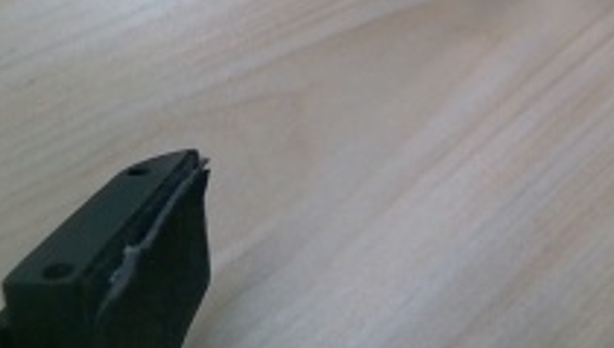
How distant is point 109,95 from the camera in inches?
5.68

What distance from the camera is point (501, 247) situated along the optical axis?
125 millimetres

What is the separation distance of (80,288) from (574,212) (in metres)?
0.101

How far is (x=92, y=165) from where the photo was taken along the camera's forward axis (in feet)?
0.443

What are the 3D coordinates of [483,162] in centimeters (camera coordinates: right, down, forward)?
(3.9, -0.3, 13.5)

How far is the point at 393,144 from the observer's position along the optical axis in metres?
0.137

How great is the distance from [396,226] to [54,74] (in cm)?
8.3

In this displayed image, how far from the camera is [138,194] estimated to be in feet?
0.278

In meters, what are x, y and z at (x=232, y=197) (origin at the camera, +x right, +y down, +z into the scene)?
(-0.015, 0.005, 0.131)

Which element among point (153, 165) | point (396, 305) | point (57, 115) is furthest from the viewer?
point (57, 115)

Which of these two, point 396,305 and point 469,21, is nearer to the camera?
point 396,305

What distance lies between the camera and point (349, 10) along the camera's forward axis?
0.159 m

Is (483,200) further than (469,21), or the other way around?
(469,21)

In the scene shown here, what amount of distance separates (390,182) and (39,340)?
0.262 ft

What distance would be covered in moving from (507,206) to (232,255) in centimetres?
5.7

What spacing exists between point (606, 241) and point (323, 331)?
61 millimetres

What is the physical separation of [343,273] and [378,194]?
1.9 cm

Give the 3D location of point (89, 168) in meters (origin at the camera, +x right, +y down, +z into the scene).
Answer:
(-0.044, -0.001, 0.135)

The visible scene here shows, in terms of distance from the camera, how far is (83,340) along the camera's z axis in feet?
0.221

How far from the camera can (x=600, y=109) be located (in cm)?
14.3

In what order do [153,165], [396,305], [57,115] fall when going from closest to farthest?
[153,165], [396,305], [57,115]

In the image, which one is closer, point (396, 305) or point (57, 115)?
point (396, 305)

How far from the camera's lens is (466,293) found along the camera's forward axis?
120 mm
